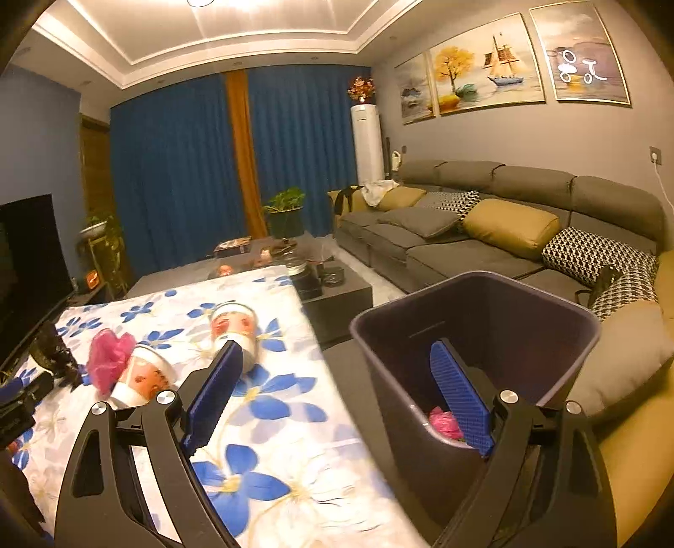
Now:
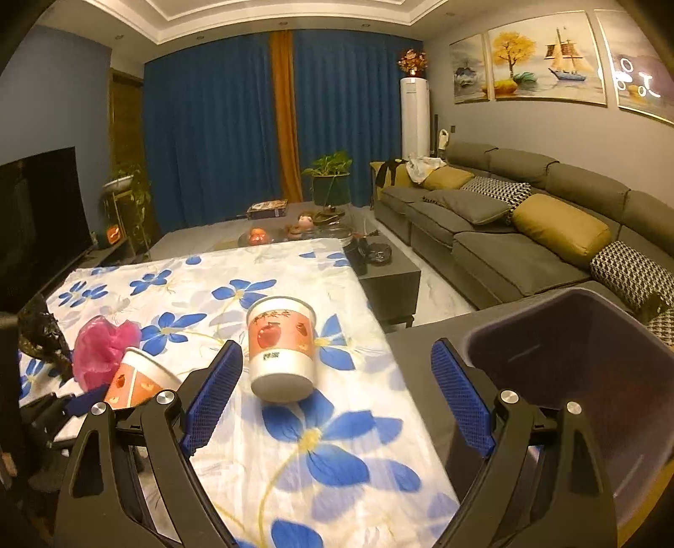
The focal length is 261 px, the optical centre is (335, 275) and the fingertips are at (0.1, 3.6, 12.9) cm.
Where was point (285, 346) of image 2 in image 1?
[232, 331]
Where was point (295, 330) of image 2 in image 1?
[240, 323]
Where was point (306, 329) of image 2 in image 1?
[247, 322]
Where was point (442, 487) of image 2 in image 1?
[342, 419]
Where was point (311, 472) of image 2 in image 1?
[252, 413]
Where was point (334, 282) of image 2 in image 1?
[278, 297]
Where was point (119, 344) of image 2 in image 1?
[122, 349]
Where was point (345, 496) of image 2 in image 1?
[274, 426]
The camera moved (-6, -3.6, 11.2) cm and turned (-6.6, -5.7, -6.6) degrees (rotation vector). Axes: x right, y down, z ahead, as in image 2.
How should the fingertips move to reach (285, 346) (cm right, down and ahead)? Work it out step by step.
In image 1: (232, 331)
Lens distortion: small
With the camera's turn undone = (232, 331) rotated by (6.6, 5.7, 6.6) degrees = (259, 289)
Disparity in y = 289 - 346 = -57 px
Pixels from centre = 289 - 275 = 14 px
Depth = (focal length * move down - pixels from centre * move ahead) / disparity = (261 * (-3.6) - 14 * 11.2) / (-57) = (-939.6 - 156.8) / (-57) = -1096.4 / (-57) = 19.2 cm
Right of the camera: about -3.8 cm
Down from the camera: about 5.5 cm
Offset = (right, down, depth) - fingertips = (-3.8, 5.5, 19.2) - (0.1, 3.6, 12.9) = (-3.9, 1.9, 6.3) cm
Between the fingers? no
